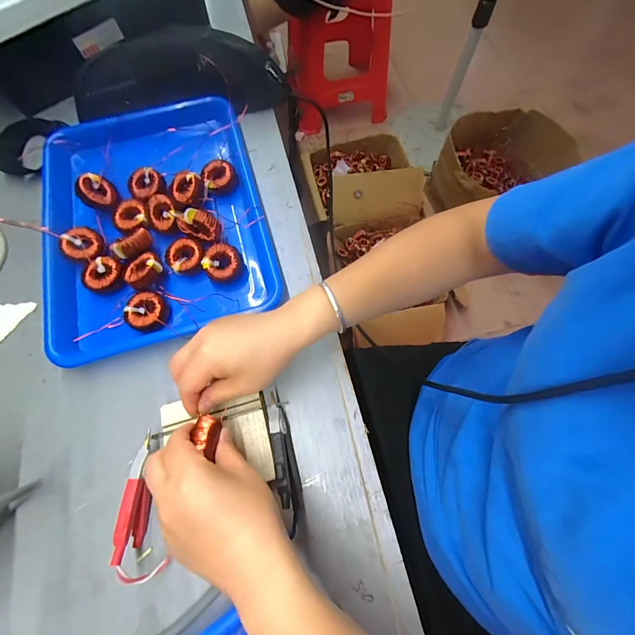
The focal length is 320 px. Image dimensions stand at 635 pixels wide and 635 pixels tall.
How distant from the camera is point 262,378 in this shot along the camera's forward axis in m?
0.255

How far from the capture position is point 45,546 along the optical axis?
0.291 metres

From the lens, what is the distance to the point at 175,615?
271mm

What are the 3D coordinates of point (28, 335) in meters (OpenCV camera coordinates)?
(-0.323, 0.020, 0.359)

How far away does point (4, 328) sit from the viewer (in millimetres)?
359

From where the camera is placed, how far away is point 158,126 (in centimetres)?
44.0

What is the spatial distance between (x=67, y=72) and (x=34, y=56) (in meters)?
0.037

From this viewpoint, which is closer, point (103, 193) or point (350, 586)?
point (350, 586)

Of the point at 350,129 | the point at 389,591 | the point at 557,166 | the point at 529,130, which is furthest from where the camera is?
the point at 350,129

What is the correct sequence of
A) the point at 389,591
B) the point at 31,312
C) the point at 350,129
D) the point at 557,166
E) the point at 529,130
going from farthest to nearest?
the point at 350,129
the point at 557,166
the point at 529,130
the point at 31,312
the point at 389,591

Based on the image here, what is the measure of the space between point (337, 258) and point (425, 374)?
25.19 inches

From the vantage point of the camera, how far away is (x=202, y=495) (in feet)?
0.668

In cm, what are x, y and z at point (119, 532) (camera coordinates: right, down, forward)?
(-16.2, 17.6, 26.3)

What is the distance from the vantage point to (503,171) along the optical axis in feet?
3.642

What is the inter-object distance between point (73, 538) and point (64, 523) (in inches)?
0.63

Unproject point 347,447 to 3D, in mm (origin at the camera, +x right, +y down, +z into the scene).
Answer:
(30, 128, 316)

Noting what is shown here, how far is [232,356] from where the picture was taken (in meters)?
0.248

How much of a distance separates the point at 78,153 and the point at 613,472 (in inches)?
24.24

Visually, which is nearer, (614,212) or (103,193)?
(614,212)

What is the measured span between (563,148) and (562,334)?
1314 millimetres

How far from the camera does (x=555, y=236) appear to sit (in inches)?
8.73

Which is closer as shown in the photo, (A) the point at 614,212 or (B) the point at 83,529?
(A) the point at 614,212

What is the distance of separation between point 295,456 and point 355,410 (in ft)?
0.243
